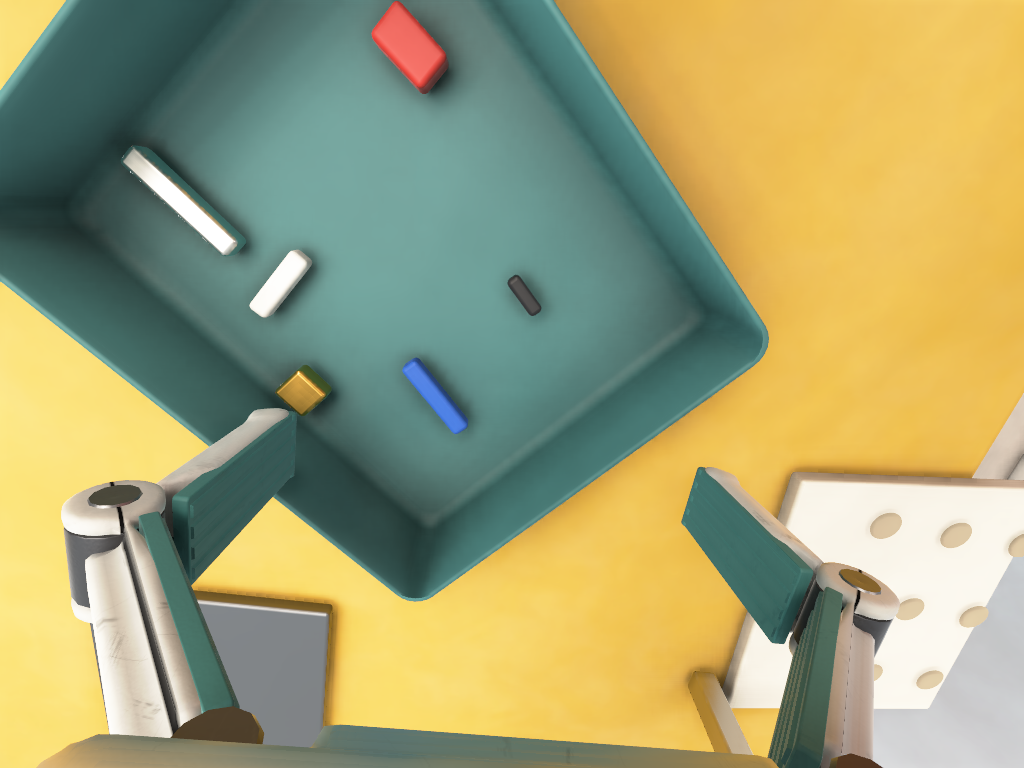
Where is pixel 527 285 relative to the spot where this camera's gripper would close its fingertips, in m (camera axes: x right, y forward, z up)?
(0.011, 0.021, 0.072)

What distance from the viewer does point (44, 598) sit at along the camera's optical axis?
0.24 meters

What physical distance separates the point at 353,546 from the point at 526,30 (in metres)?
0.19

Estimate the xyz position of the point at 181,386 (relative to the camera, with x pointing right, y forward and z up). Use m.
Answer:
(-0.117, 0.164, -0.001)

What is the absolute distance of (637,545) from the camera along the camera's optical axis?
24.4cm

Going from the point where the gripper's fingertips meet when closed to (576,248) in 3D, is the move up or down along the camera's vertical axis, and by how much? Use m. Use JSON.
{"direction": "up", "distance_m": 0.086}

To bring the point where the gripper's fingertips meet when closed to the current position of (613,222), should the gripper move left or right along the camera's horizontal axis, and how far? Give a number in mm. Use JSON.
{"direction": "right", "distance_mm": 45}

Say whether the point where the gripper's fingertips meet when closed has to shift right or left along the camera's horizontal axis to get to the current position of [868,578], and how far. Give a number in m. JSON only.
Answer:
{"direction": "right", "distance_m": 0.094}

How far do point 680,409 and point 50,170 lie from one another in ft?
0.74

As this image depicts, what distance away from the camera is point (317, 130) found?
168mm

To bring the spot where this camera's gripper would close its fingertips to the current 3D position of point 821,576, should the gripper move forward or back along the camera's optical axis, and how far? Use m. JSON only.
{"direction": "back", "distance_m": 0.053}

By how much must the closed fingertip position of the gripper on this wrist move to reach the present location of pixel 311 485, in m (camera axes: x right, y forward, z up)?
(-0.075, 0.014, -0.009)

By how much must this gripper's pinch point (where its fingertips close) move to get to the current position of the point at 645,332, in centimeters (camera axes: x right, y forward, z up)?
(6.2, 3.1, 5.4)

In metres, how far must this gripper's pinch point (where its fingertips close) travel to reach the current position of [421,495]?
0.07

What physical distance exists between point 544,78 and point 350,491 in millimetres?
178

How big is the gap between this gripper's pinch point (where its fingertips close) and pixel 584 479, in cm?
3.1

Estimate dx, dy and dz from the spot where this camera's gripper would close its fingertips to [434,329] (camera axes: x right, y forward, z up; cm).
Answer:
(-2.9, 2.6, 5.4)

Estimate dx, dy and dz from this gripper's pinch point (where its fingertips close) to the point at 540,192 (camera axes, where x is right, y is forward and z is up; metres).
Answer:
(0.015, 0.009, 0.105)

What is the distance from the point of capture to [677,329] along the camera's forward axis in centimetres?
20.0

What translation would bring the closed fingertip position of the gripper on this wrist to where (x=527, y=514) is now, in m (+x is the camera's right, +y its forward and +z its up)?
(0.010, 0.010, -0.020)
